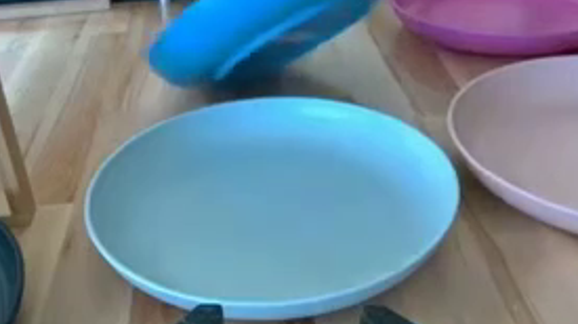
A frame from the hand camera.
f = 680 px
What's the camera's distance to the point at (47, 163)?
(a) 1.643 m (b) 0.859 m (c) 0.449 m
(c)
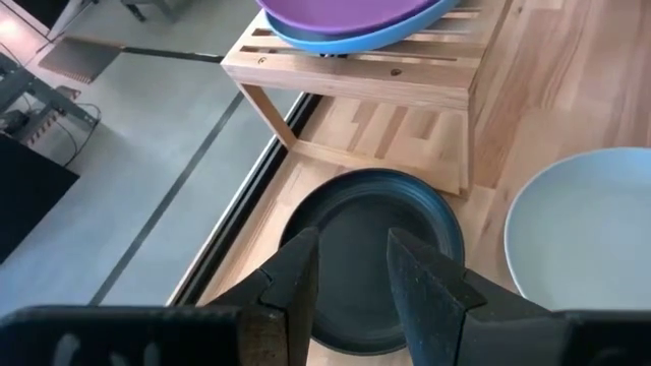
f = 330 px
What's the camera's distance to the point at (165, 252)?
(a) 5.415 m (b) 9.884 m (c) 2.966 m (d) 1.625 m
(d)
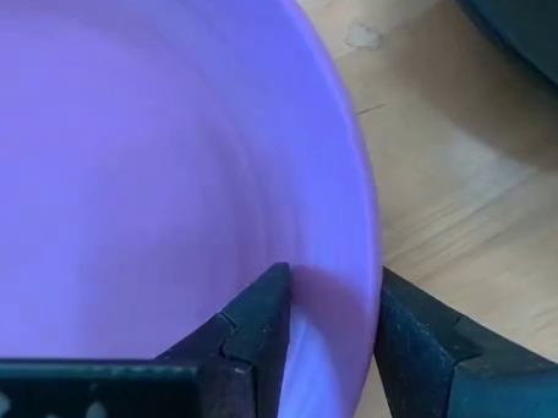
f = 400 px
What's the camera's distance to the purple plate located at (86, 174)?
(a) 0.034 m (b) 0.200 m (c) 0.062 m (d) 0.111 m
(d)
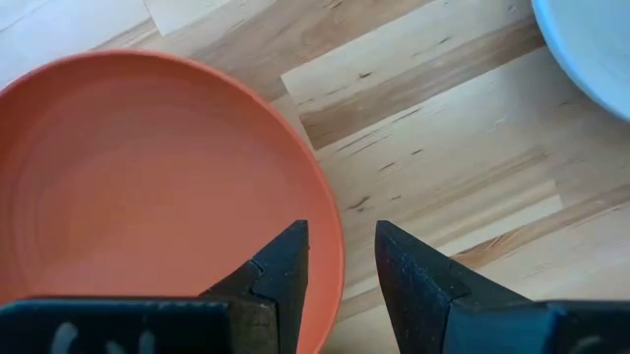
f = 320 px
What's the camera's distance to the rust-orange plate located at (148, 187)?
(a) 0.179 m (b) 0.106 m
(a)
